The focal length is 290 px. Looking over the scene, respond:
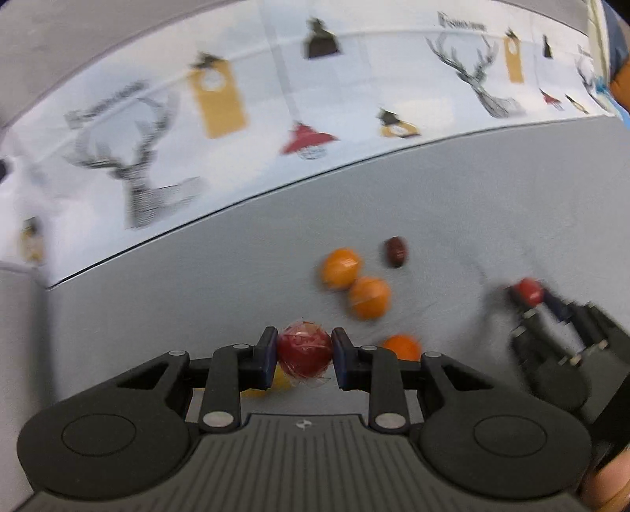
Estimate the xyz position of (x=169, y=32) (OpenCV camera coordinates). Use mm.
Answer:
(-184, -308, 267)

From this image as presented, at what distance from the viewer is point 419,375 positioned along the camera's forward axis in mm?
92

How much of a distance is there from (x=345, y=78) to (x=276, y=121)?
0.125 metres

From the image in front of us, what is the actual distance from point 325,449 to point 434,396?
4.0 cm

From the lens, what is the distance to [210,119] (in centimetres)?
36.2

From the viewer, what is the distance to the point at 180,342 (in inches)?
10.50

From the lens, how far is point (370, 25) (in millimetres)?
329

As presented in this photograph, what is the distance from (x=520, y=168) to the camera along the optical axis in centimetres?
33.0

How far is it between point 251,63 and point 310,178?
0.628ft

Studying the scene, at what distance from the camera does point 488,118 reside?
39.0 cm

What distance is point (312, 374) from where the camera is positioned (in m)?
0.127

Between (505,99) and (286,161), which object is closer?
(286,161)

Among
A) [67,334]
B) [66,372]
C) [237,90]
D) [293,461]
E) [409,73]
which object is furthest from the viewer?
[409,73]

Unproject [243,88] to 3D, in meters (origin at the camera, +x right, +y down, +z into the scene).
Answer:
(-0.090, -0.244, 0.352)

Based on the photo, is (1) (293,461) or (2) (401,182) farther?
(2) (401,182)

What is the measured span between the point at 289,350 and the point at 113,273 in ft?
0.992

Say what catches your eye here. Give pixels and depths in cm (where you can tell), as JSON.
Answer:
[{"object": "brown date", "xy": [396, 251], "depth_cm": 27.7}, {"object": "dark red wrapped fruit", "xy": [304, 349], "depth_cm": 12.7}, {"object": "yellow fruit", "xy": [282, 378]}]

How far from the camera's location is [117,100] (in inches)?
11.76
